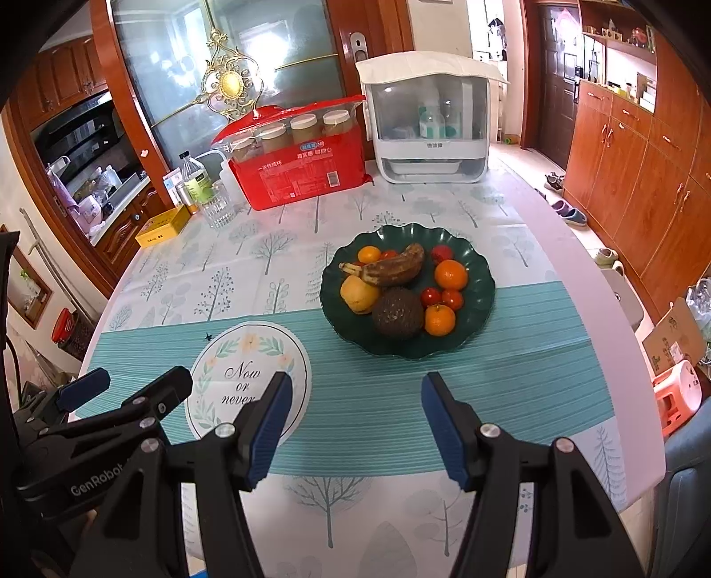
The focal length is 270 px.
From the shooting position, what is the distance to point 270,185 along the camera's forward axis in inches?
21.39

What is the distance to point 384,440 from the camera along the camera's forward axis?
267 mm

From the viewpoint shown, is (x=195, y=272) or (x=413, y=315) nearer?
(x=413, y=315)

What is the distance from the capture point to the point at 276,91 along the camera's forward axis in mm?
537

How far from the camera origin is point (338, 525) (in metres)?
0.213

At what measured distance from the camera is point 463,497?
0.692 feet

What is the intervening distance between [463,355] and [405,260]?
0.138 meters

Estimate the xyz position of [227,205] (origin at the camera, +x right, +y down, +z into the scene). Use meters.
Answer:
(-0.329, -0.255, 0.603)

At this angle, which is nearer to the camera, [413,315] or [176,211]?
[413,315]

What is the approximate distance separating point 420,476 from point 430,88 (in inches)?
24.70

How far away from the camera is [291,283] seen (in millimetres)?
431

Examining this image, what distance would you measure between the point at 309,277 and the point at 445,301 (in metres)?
0.218

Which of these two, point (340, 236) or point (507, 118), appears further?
point (507, 118)

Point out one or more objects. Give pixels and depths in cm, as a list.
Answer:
- brown spotted banana [393, 269]: 31.9 cm
- dark brown round fruit [397, 314]: 30.1 cm
- dark green wavy plate [480, 311]: 31.5 cm
- yellow fruit [359, 294]: 33.3 cm

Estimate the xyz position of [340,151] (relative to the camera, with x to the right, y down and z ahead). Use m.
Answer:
(-0.033, -0.324, 0.504)

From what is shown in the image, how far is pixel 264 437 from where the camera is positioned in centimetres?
8.5

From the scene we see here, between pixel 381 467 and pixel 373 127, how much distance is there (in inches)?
22.69

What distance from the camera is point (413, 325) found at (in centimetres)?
30.0
